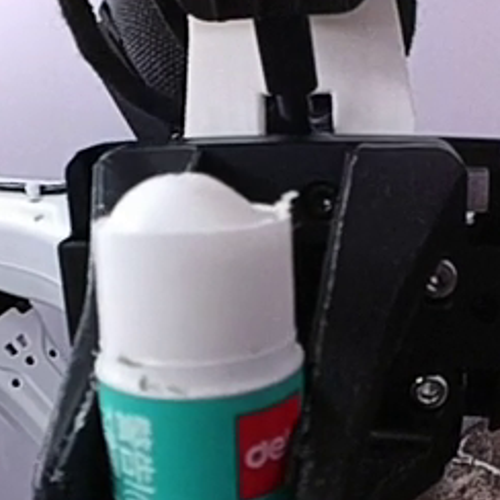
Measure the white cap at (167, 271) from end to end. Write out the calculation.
True size ≈ 2.0 cm
Opposite edges: (97, 276), (292, 264)
Apparent size = √((292 − 97)² + (276 − 264)²) = 195 px
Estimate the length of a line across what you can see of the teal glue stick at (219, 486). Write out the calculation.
True size ≈ 1.9 cm
Opposite edges: (115, 488), (285, 485)
Apparent size = √((285 − 115)² + (488 − 485)²) = 170 px
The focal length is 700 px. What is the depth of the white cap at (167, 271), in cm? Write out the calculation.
Distance from the camera = focal length × true size / apparent size = 700 × 2.0 / 195 = 7.2 cm
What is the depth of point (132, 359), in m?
0.07
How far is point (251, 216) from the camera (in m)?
0.07
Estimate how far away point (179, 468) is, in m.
0.07
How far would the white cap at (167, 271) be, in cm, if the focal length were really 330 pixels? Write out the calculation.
Distance from the camera = focal length × true size / apparent size = 330 × 2.0 / 195 = 3.4 cm
